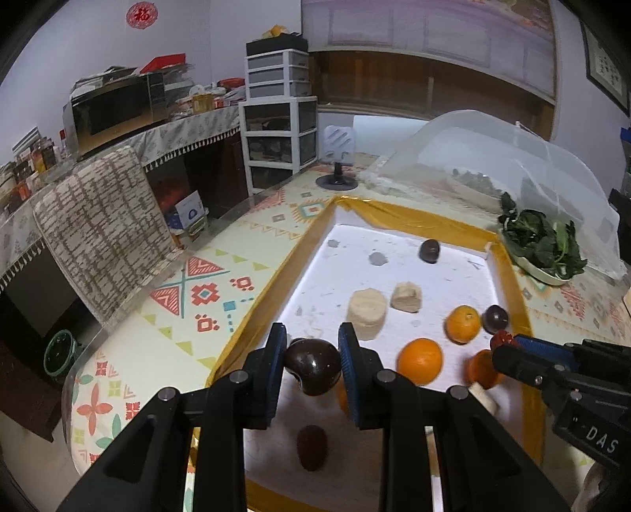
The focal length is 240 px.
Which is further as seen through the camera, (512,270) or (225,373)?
(512,270)

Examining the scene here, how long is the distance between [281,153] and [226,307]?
1.300 m

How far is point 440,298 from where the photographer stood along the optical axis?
225mm

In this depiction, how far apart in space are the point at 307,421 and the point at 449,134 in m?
0.532

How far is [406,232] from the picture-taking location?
0.982 feet

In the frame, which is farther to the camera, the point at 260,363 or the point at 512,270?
the point at 512,270

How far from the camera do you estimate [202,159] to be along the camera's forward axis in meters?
1.429

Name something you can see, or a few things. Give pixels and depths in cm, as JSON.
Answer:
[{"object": "white tray", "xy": [410, 232], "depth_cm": 29.8}, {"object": "dark plum", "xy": [312, 364], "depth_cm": 10.3}, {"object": "patterned tabletop", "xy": [221, 284], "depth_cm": 24.8}]

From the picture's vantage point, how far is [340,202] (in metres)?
0.307

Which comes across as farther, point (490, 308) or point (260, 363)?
point (490, 308)

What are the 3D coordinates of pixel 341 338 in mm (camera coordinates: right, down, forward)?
(13, 33, 111)

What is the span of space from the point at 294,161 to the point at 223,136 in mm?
457

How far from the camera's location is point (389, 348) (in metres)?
0.186

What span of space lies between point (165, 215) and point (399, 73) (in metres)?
1.592

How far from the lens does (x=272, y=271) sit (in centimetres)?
26.2

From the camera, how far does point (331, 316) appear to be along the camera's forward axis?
0.213 m

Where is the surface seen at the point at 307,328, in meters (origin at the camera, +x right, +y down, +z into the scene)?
(-0.005, 0.053, 0.204)

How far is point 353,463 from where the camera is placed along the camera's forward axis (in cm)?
11.8
